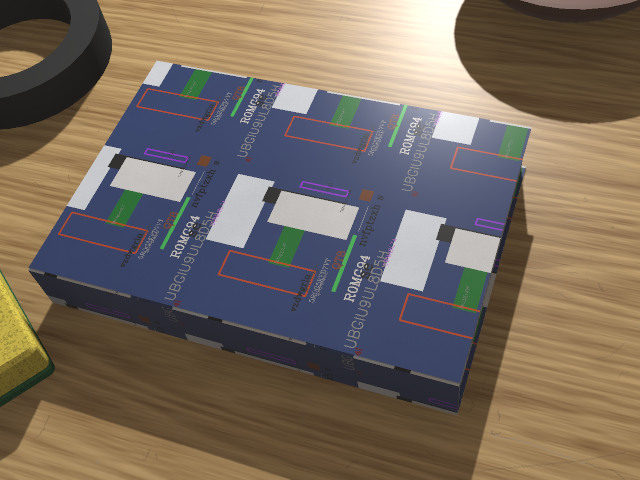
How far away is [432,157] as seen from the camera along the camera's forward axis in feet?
1.28

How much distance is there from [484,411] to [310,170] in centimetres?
13.6

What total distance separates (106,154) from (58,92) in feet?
0.26

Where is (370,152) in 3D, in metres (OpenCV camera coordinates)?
(0.024, -0.042, 0.397)

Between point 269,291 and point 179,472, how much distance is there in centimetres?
8.5

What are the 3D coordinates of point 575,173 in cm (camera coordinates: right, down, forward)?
(12.7, -3.3, 41.4)

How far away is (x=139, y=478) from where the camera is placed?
1.152 ft

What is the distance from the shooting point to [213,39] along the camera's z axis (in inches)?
19.66

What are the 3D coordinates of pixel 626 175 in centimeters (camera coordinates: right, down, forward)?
(15.0, -3.2, 41.0)

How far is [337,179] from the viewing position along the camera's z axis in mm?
390

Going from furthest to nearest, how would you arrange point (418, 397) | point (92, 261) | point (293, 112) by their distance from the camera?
point (293, 112) → point (92, 261) → point (418, 397)

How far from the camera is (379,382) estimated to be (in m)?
0.35

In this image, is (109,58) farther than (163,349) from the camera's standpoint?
Yes

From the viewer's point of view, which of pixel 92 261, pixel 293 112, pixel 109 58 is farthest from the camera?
pixel 109 58

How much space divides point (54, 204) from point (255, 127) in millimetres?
118

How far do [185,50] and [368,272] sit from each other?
0.697ft

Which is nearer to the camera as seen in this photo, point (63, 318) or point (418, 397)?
point (418, 397)

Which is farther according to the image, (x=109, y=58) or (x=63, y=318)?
(x=109, y=58)

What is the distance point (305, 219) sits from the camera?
379 mm

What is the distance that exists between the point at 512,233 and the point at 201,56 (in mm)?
214

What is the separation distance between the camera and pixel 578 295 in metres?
0.38

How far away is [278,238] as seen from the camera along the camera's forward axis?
375 millimetres

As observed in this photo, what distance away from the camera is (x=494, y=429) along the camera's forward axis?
0.34m
